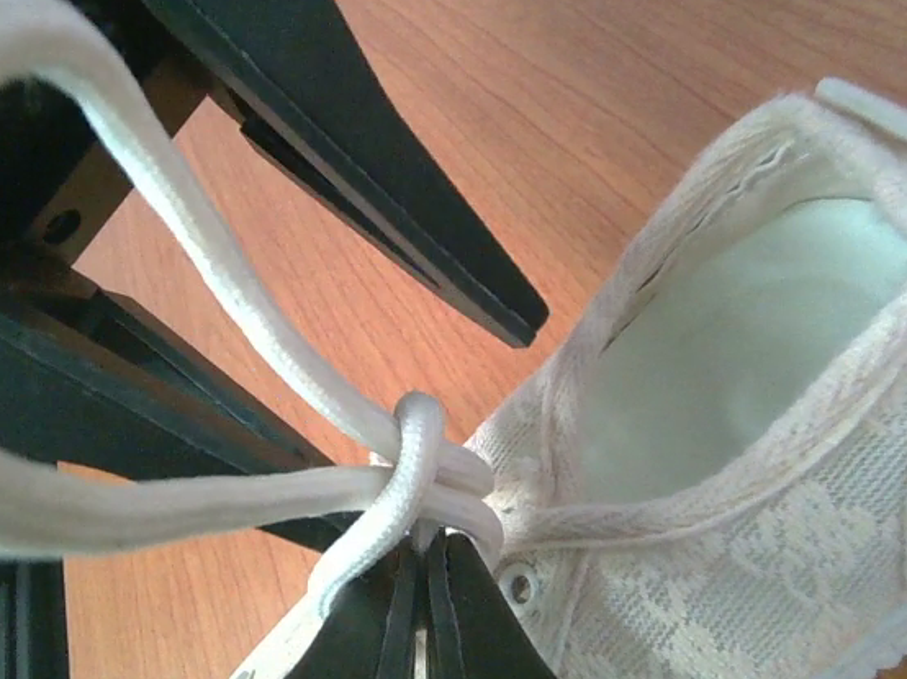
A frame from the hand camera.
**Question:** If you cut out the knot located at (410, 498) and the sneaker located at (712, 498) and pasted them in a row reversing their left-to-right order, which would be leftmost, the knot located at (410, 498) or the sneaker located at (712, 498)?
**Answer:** the sneaker

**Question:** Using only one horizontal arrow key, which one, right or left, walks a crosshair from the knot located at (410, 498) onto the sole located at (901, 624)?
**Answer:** right

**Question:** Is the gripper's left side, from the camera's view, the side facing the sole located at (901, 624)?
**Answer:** no

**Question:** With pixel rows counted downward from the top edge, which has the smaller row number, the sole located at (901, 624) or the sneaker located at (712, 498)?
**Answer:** the sneaker

